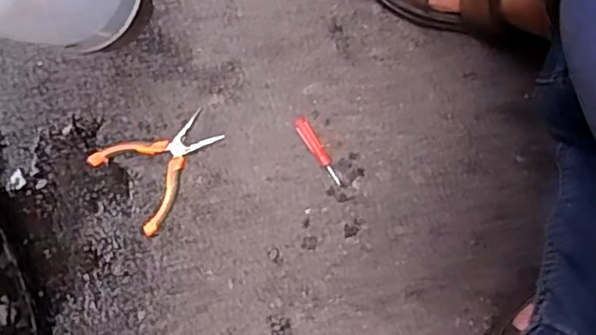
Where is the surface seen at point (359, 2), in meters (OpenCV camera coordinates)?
(0.076, -0.205, 0.745)

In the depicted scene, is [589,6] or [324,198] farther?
[324,198]

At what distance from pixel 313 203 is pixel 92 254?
26.1 cm

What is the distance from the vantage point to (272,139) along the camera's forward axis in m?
0.719

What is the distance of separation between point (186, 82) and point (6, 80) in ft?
0.729

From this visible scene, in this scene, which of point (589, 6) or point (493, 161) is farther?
point (493, 161)

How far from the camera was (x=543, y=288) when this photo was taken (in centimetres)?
40.3

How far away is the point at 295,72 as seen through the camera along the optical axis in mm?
731

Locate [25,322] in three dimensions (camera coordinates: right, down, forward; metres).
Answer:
(-0.272, 0.154, 0.619)

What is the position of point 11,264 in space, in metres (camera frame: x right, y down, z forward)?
(-0.293, 0.099, 0.632)

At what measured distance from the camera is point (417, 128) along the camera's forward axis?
71.1cm

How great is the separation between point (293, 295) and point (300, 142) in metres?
0.176

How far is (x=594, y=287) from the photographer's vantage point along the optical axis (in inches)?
14.34

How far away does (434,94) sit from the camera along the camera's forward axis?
717mm

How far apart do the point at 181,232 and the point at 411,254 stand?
0.266 meters

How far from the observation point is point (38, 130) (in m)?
0.734

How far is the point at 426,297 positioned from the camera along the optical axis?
67.4 centimetres

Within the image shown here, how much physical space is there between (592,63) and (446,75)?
0.342 meters

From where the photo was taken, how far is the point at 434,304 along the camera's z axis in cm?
67.2

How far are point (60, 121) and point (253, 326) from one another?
0.335 metres

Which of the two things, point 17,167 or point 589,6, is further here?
point 17,167
